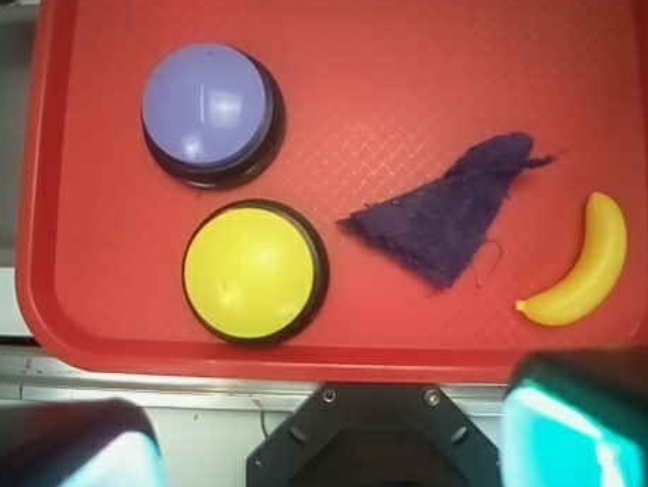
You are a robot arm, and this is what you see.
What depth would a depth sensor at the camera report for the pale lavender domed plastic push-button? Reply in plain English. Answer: Maybe 25.1 centimetres.
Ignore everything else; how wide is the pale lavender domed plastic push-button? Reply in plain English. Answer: About 7.8 centimetres across.
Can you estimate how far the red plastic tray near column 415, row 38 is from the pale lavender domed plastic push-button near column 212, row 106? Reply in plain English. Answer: Looks like 13.8 centimetres.
